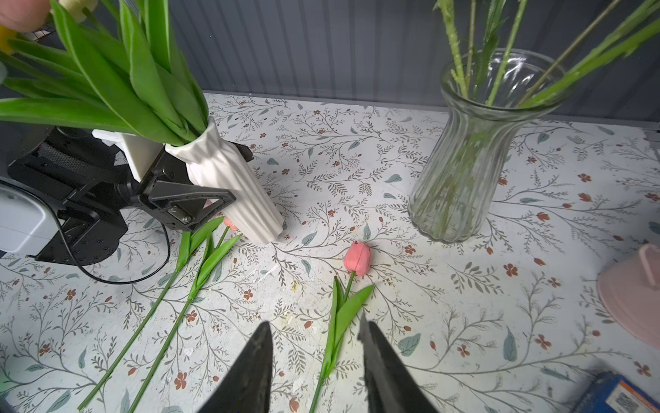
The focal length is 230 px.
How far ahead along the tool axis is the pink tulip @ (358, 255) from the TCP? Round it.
~19 centimeters

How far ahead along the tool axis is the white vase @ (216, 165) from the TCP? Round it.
~17 centimeters

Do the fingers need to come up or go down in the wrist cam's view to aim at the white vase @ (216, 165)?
Up

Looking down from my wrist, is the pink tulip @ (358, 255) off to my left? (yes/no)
No

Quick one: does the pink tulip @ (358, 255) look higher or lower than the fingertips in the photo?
Higher

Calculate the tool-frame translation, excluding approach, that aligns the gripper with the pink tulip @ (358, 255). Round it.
Right: 5 centimeters, down: 12 centimeters

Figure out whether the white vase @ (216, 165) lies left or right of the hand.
Left

